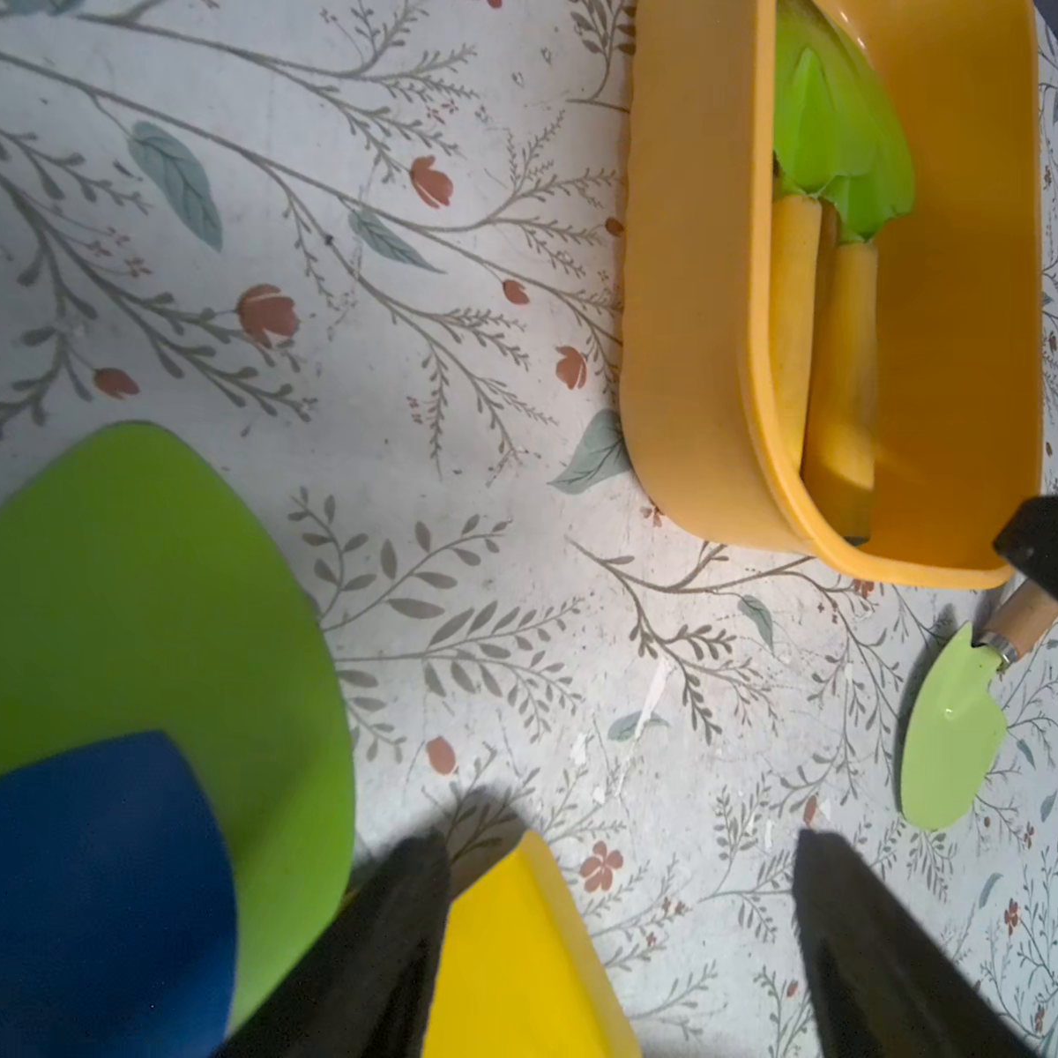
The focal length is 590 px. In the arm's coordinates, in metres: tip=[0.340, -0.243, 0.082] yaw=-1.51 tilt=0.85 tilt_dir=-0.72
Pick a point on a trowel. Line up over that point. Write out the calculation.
Trowel: pixel (958, 725)
Where the gripper would land: (446, 767)
Offset right in the picture ≈ 0.261 m
Offset up in the picture ≈ -0.024 m, after correcting for the viewing angle (in raw pixels, the point is above the landing spot)
Picture right, in the arm's axes = (cos(yaw), sin(yaw)) = (cos(-1.51), sin(-1.51)) = (0.061, -0.998)
Picture up, in the arm's axes = (-sin(yaw), cos(yaw)) = (0.998, 0.061)
Move = offset right × picture right + offset up × picture up = 0.261 × (0.061, -0.998) + (-0.024) × (0.998, 0.061) = (-0.008, -0.262) m
New position = tip + move = (0.340, -0.243) + (-0.008, -0.262) = (0.332, -0.505) m
Length of the move = √((-0.008)² + (-0.262)²) = 0.262 m
Lined up before the move (within 0.02 m)? 0.262 ≥ 0.02, so no
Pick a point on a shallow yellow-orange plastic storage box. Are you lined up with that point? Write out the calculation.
Shallow yellow-orange plastic storage box: pixel (952, 53)
Where the gripper would land: (446, 767)
Offset right in the picture ≈ 0.190 m
Offset up in the picture ≈ 0.245 m
Picture right, in the arm's axes = (cos(yaw), sin(yaw)) = (cos(-1.51), sin(-1.51)) = (0.061, -0.998)
Picture up, in the arm's axes = (-sin(yaw), cos(yaw)) = (0.998, 0.061)
Move = offset right × picture right + offset up × picture up = 0.190 × (0.061, -0.998) + 0.245 × (0.998, 0.061) = (0.256, -0.175) m
New position = tip + move = (0.340, -0.243) + (0.256, -0.175) = (0.596, -0.418) m
Length of the move = √(0.256² + (-0.175)²) = 0.310 m
Lined up (within 0.02 m)? 0.310 ≥ 0.02, so no
